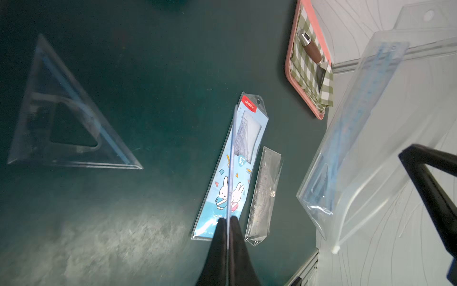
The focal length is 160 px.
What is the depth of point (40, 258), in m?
0.121
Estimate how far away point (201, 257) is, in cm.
23.1
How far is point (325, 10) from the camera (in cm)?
45.6
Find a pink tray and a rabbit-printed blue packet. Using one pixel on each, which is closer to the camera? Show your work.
Pink tray: pixel (295, 18), depth ≈ 37.0 cm
Rabbit-printed blue packet: pixel (251, 113), depth ≈ 28.4 cm
Compare the depths: 28.4 < 37.0
Closer to the camera: rabbit-printed blue packet
